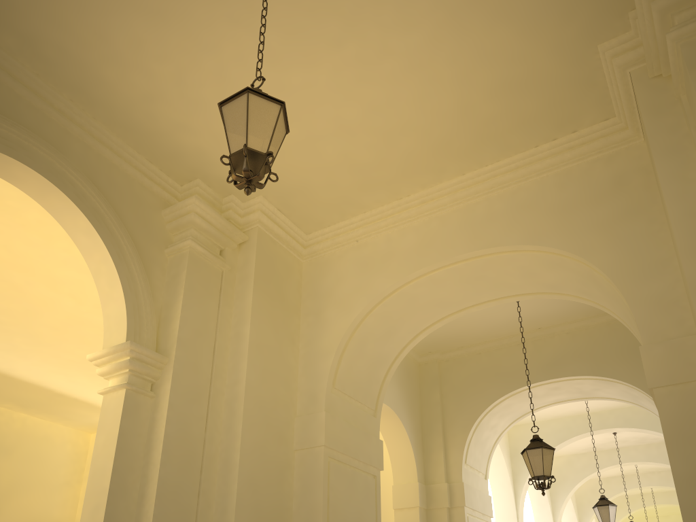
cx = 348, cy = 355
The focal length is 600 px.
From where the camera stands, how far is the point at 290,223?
8.04 metres

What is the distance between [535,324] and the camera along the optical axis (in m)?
10.8

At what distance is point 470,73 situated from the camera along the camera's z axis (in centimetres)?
590

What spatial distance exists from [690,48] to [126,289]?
5.54m

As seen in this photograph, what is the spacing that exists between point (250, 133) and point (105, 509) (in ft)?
12.4

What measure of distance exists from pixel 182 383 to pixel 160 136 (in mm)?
2781

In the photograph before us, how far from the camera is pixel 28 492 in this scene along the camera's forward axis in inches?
604

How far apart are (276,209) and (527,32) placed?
143 inches

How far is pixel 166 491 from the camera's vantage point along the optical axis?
19.4 feet

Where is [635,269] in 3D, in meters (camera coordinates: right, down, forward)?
(2.84, -0.86, 5.89)

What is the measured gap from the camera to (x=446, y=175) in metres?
7.24

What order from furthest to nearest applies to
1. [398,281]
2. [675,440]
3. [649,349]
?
[398,281] → [649,349] → [675,440]

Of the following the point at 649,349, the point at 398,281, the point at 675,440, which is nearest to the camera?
the point at 675,440

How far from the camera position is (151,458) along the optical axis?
6.02 meters

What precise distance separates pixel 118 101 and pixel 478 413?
782 cm

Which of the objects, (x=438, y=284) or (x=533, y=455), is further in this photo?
(x=533, y=455)

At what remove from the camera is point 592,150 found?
21.5ft

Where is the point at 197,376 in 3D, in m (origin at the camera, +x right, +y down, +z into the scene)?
(-1.68, 0.23, 6.64)

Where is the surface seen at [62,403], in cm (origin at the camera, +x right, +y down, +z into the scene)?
(-714, 119, 1491)

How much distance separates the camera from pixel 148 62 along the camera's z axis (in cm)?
581

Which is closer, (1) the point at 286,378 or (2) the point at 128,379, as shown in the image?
(2) the point at 128,379

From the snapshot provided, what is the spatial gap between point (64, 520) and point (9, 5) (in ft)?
45.6

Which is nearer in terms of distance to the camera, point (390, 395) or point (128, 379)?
point (128, 379)
